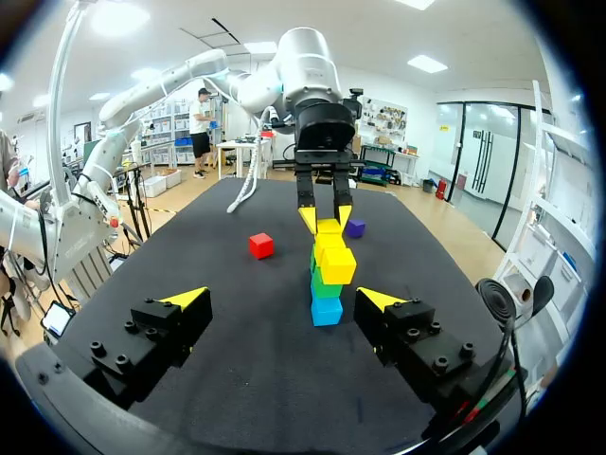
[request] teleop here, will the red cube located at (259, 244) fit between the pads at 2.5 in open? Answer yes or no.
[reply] yes
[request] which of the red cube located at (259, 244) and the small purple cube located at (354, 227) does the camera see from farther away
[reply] Probably the small purple cube.
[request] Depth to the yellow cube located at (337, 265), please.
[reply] Looks like 19.6 cm.
